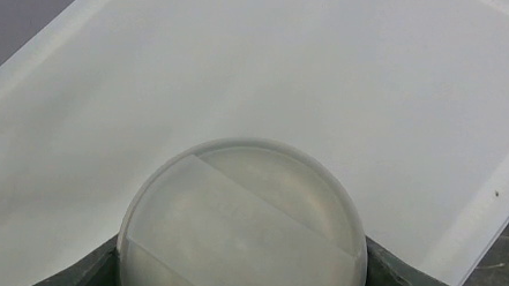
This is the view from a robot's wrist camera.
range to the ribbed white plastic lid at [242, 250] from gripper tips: 4 cm
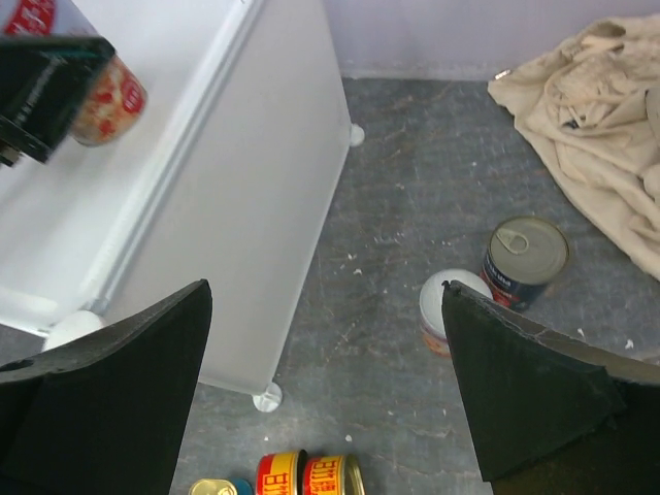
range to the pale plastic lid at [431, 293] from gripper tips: 25 cm
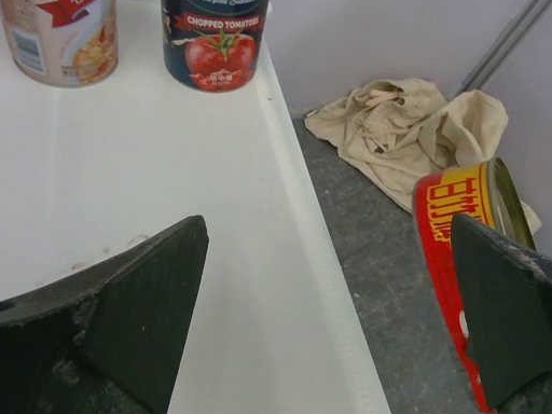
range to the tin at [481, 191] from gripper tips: 9 cm
